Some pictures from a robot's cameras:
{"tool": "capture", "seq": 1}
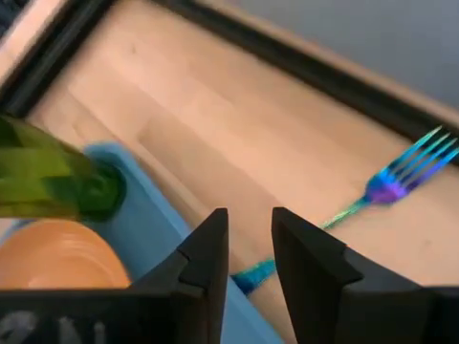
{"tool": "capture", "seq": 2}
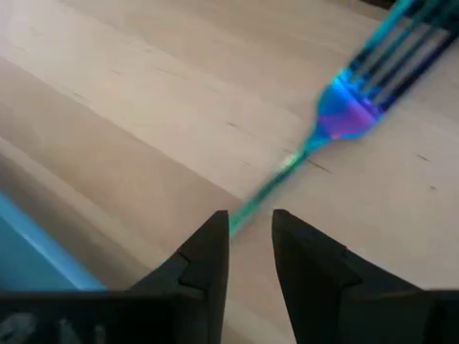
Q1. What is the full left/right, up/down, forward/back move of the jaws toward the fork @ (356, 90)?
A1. right by 4.6cm, up by 4.1cm and forward by 4.2cm

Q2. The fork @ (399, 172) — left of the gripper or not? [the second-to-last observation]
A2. no

